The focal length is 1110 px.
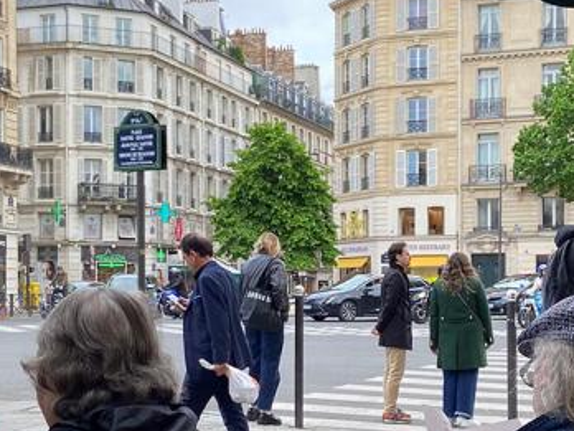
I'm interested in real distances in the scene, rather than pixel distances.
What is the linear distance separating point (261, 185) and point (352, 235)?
23.3 feet

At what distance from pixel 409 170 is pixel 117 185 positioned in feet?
59.2

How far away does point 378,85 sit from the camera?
59494mm

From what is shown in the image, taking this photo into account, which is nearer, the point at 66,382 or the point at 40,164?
the point at 66,382

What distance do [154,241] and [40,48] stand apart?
1421 cm

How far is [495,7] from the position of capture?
56443 millimetres

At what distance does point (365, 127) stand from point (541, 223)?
11.2 metres

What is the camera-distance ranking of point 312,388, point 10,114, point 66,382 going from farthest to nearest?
point 10,114, point 312,388, point 66,382

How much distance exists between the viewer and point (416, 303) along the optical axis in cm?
3204

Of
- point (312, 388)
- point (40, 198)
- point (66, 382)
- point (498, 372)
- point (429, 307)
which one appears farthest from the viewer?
point (40, 198)

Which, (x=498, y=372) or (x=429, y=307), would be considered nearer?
(x=429, y=307)

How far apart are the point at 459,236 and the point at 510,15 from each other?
1130cm

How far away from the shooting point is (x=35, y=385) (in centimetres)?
262

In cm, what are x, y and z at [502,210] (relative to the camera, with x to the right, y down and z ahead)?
(1081, -22, 5606)

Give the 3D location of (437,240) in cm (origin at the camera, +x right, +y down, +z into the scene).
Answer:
(781, 130, 5762)

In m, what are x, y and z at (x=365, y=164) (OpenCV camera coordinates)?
(4.30, -2.78, 61.31)

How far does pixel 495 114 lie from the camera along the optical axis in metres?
56.5

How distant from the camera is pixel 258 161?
187ft

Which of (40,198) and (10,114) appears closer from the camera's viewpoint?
(10,114)

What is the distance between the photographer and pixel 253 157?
187 feet

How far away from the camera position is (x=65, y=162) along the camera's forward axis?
65641 millimetres

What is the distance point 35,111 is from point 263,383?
58135 millimetres

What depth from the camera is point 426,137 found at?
191 ft
